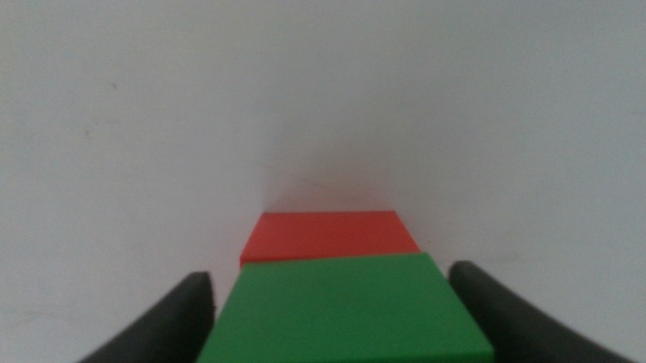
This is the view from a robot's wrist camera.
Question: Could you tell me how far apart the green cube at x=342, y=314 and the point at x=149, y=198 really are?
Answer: 10.6 centimeters

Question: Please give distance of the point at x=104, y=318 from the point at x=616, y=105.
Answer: 20.1 centimeters

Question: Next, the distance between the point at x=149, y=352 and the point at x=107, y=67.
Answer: 11.7 centimeters

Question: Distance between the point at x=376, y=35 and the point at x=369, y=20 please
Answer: 0.6 centimeters

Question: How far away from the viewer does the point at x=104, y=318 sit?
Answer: 17.7 centimeters

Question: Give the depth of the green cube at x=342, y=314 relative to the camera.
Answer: 9.2 centimeters

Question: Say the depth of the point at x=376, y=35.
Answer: 16.3 centimeters

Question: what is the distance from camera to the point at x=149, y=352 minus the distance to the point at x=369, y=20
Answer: -8.1 centimeters

